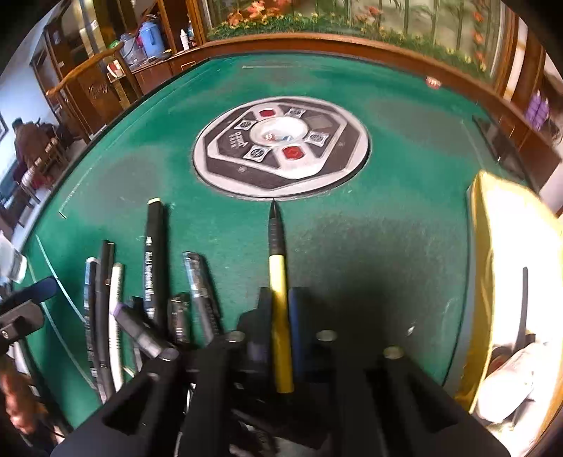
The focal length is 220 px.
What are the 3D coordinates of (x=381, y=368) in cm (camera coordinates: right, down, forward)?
(3.7, 4.8, 6.2)

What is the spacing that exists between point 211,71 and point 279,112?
33.5 cm

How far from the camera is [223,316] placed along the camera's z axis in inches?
4.96

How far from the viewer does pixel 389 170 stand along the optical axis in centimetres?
17.7

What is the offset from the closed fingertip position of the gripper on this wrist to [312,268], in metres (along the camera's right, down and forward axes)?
(0.020, -0.016, 0.009)

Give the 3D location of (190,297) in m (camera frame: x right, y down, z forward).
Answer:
(-0.060, 0.041, 0.132)

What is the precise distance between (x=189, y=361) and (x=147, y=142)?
0.981 ft

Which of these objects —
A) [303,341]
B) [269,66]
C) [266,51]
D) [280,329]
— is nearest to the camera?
[303,341]

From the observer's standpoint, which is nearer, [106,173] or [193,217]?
[193,217]

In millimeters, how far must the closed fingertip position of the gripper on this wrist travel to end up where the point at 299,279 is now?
16

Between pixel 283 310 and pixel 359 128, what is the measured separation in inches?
8.23

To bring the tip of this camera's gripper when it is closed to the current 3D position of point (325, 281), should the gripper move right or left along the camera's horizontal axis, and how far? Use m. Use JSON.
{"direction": "right", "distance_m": 0.027}

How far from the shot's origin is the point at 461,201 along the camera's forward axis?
0.155 m

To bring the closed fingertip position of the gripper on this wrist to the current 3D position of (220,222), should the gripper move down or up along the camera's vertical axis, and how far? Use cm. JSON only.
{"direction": "up", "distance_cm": 4.7}

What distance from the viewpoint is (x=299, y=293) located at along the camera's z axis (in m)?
0.114

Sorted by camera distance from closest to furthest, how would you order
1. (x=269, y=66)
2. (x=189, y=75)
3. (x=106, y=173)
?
(x=106, y=173), (x=269, y=66), (x=189, y=75)

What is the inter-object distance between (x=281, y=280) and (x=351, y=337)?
0.055 m

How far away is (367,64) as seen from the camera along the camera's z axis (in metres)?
0.364

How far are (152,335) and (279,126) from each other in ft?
0.750

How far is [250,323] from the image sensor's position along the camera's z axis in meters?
0.087

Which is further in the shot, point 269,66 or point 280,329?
point 269,66

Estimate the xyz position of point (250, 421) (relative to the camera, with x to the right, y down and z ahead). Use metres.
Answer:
(-0.015, 0.095, 0.080)

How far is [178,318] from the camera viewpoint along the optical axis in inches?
4.60

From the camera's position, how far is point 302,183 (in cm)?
17.4

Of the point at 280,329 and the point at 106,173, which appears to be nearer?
the point at 280,329

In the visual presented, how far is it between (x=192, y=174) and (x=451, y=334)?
0.842 ft

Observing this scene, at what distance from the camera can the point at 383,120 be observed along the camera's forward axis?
223 mm
